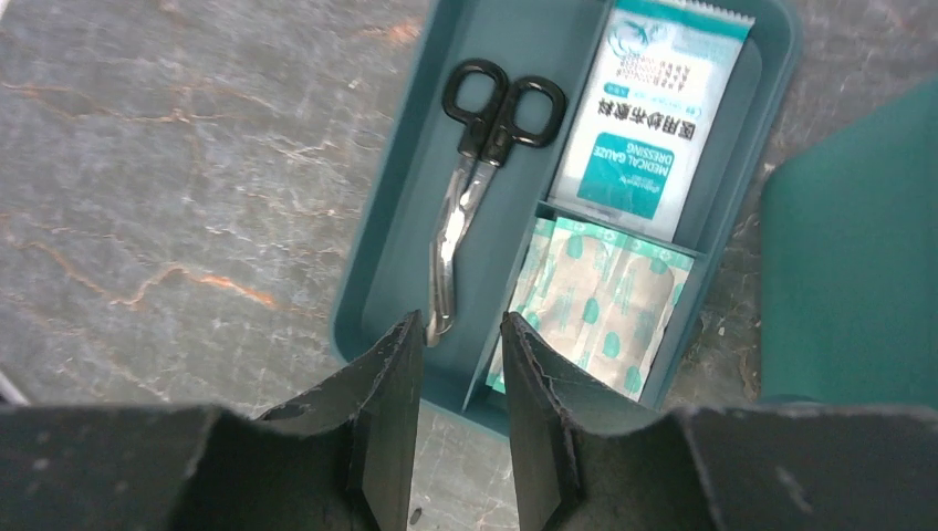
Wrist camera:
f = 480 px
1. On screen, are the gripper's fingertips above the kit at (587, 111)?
No.
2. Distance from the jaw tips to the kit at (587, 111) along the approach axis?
In the pointing direction, the distance still to close between the jaws and the kit is 11.3 cm.
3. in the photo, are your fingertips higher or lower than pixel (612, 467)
In the photo, the fingertips appear higher than pixel (612, 467).
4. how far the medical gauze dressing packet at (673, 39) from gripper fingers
From the fingertips, the distance to the medical gauze dressing packet at (673, 39) comes to 16.1 cm.
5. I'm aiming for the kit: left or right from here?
For alignment with the kit, the direction of travel is right.
